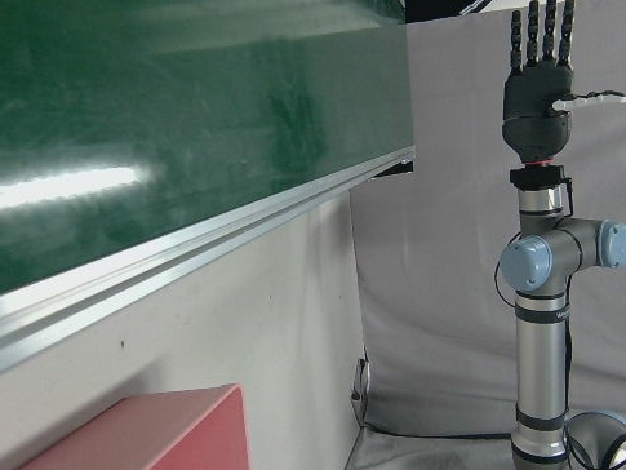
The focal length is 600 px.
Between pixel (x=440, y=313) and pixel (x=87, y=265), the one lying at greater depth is pixel (x=440, y=313).
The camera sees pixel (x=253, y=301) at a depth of 0.832 meters.
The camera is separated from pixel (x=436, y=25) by 1.300 meters.
